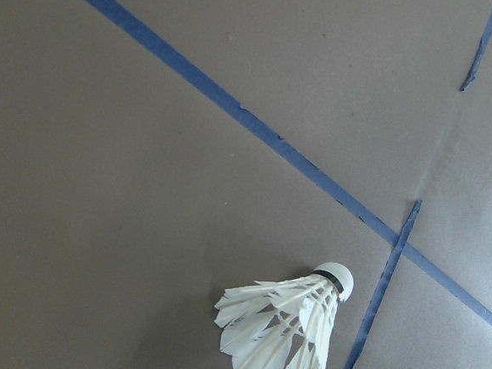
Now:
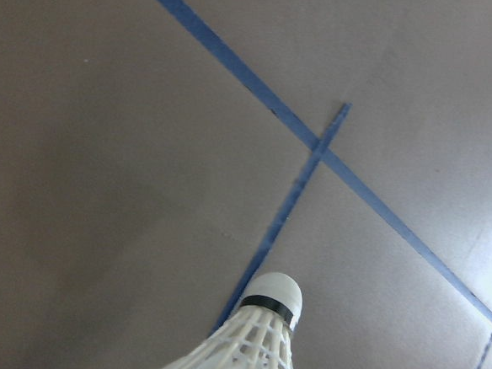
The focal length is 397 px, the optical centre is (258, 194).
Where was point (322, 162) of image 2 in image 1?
[403, 255]
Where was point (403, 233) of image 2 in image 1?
[478, 310]
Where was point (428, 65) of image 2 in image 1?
[482, 155]
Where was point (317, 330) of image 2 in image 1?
out of view
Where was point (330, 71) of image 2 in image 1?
[403, 176]
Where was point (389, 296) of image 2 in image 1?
out of view
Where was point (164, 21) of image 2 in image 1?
[277, 161]
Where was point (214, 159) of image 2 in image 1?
[317, 266]
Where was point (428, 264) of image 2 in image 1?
out of view
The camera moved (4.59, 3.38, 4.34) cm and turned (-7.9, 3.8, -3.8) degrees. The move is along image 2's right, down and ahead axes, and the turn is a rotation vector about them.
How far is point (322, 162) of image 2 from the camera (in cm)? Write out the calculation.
Same point in image 1: (403, 255)
Lens distortion: small
Corrected for the turn = (403, 255) rotated by (7.9, -3.8, 3.8) degrees = (370, 207)
Parallax in x = 370 - 322 = 48 px
Pixels from centre = 370 - 258 = 112 px
Depth = (focal length * move right - pixels from centre * move ahead) / parallax = (397 * 4.59 - 112 * 4.34) / 48 = (1822.23 - 486.08) / 48 = 1336.15 / 48 = 27.8 cm
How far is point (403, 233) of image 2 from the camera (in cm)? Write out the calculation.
Same point in image 1: (478, 310)
Lens distortion: small
Corrected for the turn = (478, 310) rotated by (7.9, -3.8, 3.8) degrees = (433, 262)
Parallax in x = 433 - 403 = 30 px
Pixels from centre = 433 - 258 = 175 px
Depth = (focal length * move right - pixels from centre * move ahead) / parallax = (397 * 4.59 - 175 * 4.34) / 30 = (1822.23 - 759.5) / 30 = 1062.73 / 30 = 35.4 cm
